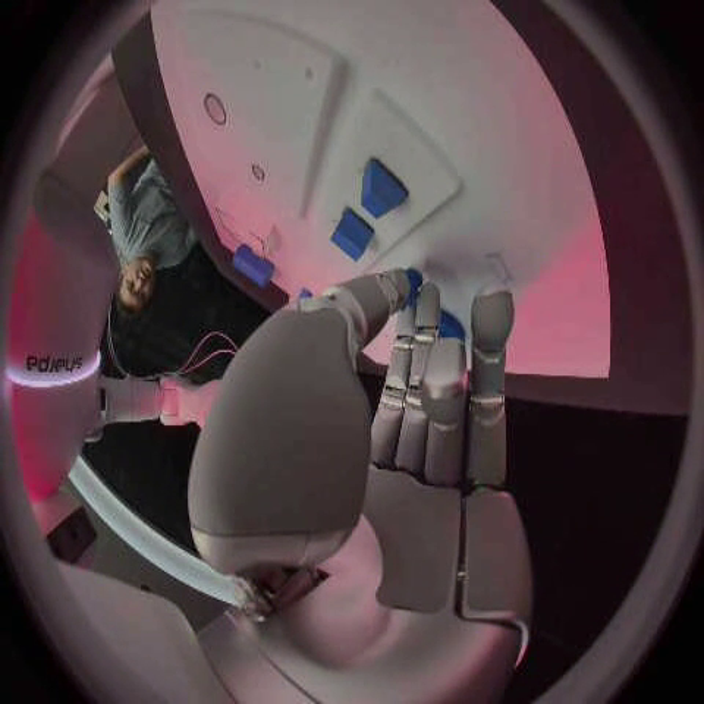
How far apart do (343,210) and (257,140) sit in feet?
0.227

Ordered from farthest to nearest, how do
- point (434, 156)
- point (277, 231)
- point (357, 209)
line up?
point (277, 231), point (357, 209), point (434, 156)

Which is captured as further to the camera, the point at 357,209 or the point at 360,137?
the point at 357,209

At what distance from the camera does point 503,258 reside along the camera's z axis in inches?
3.44

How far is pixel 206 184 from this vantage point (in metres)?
0.161

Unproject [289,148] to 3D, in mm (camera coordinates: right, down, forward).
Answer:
(-38, -94, 89)

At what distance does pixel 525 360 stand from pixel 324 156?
0.650ft

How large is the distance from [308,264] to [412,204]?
0.154 metres

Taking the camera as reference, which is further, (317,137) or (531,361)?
(531,361)

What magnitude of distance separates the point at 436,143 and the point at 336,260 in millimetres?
126

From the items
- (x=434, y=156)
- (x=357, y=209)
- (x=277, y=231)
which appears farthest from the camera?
(x=277, y=231)

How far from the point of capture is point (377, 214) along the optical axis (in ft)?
0.273

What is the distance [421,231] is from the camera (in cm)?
10.6

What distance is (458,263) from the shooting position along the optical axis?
110 millimetres

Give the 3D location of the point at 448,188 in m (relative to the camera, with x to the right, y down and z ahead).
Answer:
(0.040, -0.057, 0.070)

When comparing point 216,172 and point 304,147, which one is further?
point 216,172

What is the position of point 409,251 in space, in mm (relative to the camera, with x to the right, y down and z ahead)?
(36, -54, 124)

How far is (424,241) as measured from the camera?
4.36 inches

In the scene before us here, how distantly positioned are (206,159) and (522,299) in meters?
0.272

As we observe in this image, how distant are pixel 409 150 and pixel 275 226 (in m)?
0.157

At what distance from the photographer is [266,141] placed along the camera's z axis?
89 mm

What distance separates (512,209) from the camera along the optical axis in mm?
65

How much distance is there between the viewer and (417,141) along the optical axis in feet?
0.200
